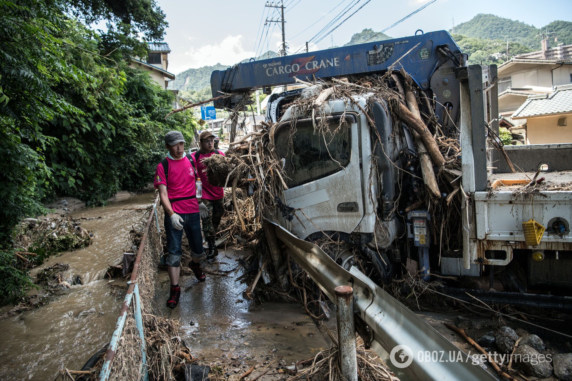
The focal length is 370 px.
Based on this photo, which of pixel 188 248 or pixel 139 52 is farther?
pixel 139 52

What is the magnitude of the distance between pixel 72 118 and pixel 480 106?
35.1 ft

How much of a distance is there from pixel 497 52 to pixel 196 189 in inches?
2818

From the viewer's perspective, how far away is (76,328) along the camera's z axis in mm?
4668

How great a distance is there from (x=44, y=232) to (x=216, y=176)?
18.3 feet

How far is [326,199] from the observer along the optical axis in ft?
13.6

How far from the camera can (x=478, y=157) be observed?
3.58 metres

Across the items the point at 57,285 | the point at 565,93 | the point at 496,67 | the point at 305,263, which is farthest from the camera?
the point at 565,93

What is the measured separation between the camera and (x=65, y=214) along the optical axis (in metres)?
10.9

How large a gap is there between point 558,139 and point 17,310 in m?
19.4

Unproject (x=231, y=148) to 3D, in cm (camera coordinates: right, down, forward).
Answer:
(-73, -56, 493)

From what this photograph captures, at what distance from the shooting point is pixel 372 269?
426 centimetres

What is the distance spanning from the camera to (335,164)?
4.07m

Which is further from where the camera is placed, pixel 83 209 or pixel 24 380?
pixel 83 209

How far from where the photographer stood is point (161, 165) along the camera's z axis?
475 cm

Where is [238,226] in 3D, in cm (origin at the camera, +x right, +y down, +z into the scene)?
(-90, 68, 695)

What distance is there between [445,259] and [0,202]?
6296 millimetres

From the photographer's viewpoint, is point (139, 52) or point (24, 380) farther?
point (139, 52)

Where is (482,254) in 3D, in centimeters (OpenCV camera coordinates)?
(190, 62, 356)

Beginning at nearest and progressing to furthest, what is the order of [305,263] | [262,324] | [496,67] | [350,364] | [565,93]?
[350,364] → [305,263] → [262,324] → [496,67] → [565,93]

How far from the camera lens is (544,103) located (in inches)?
605

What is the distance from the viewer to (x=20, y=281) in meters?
5.35

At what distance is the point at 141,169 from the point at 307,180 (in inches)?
566
